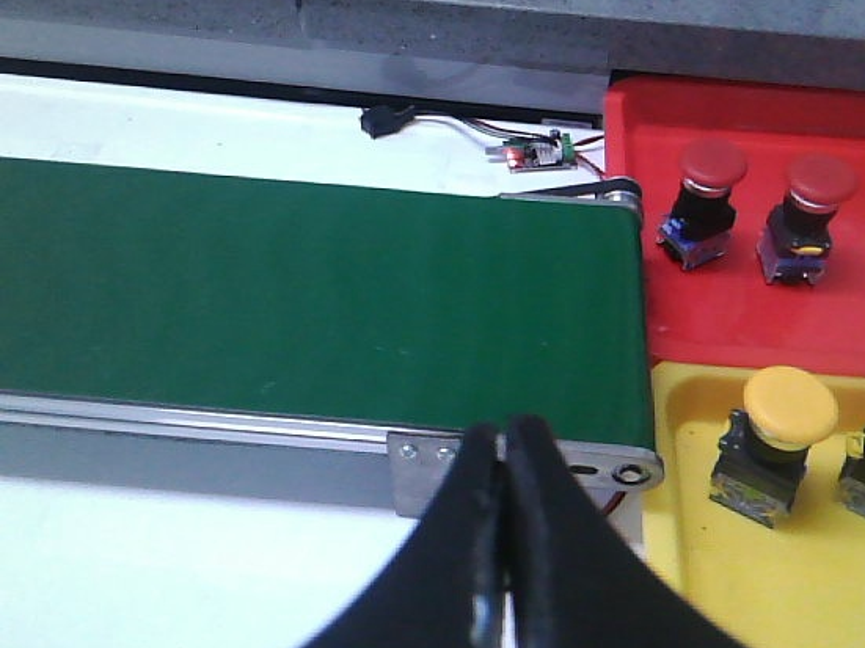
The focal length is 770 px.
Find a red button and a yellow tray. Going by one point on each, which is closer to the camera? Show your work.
Red button: at (713, 163), depth ≈ 42.6 cm
Yellow tray: at (824, 587), depth ≈ 34.4 cm
Depths: 34.4 < 42.6
Closer to the camera: yellow tray
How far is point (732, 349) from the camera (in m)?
0.399
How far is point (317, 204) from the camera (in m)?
0.407
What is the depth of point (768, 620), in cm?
33.4
